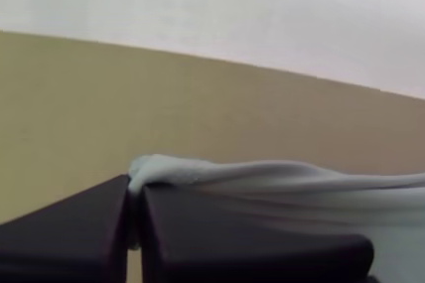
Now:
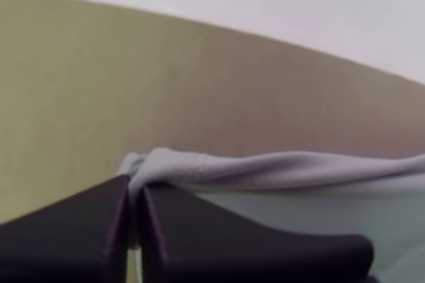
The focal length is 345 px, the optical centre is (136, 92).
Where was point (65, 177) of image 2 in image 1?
[91, 119]
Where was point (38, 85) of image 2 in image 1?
[71, 80]
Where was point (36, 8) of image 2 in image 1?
[64, 45]
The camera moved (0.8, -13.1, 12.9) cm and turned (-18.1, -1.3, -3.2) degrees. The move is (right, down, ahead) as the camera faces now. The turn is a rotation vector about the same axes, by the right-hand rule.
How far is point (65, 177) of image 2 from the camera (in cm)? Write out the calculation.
Match in image 1: (91, 119)
Lens distortion: small
Without the rotation = (91, 119) rotated by (18.1, 1.3, 3.2) degrees = (100, 6)
Disparity in y = 6 - 177 = -171 px
Pixels from centre = 6 - 92 = -86 px
Depth = (focal length × move down - pixels from centre × move ahead) / disparity = (345 × (-13.1) - (-86) × 12.9) / (-171) = (-4519.5 - (-1109.4)) / (-171) = -3410.1 / (-171) = 19.9 cm
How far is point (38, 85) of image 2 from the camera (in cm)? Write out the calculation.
Match in image 1: (71, 80)
Lens distortion: small
Without the rotation = (71, 80) rotated by (18.1, 1.3, 3.2) degrees = (79, -38)
Disparity in y = -38 - 85 = -123 px
Pixels from centre = -38 - 92 = -130 px
Depth = (focal length × move down - pixels from centre × move ahead) / disparity = (345 × (-13.1) - (-130) × 12.9) / (-123) = (-4519.5 - (-1677)) / (-123) = -2842.5 / (-123) = 23.1 cm
